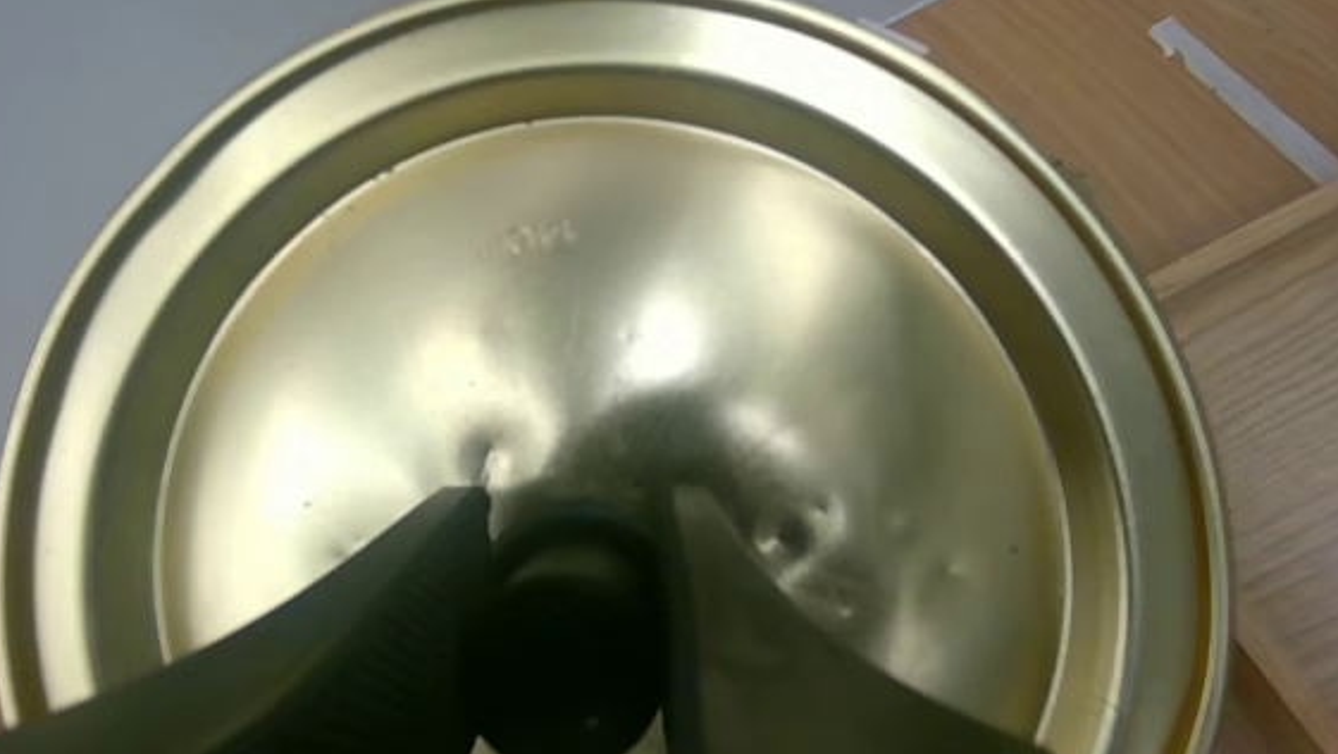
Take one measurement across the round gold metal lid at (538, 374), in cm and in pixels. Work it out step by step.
Actual size ≈ 16.2 cm
Opposite edges: (55, 313), (1208, 459)
Size in pixels = √((1208 - 55)² + (459 - 313)²) = 1162 px
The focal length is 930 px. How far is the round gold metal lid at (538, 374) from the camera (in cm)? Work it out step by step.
Depth = focal length × actual size / size in pixels = 930 × 16.2 / 1162 = 13.0 cm
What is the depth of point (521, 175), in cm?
13.9
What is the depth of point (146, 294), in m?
0.133
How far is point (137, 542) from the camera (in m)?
0.137
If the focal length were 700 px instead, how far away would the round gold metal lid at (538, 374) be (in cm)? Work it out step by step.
Depth = focal length × actual size / size in pixels = 700 × 16.2 / 1162 = 9.8 cm
